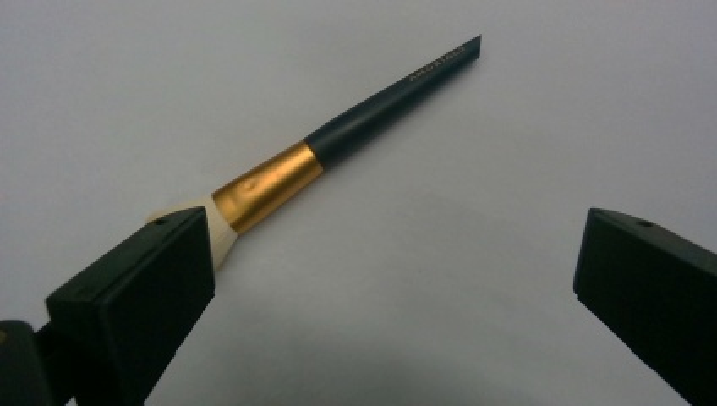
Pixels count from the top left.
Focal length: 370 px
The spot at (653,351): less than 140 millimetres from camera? Yes.
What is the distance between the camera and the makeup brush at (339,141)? About 161 millimetres.
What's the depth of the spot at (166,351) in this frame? About 72 millimetres.
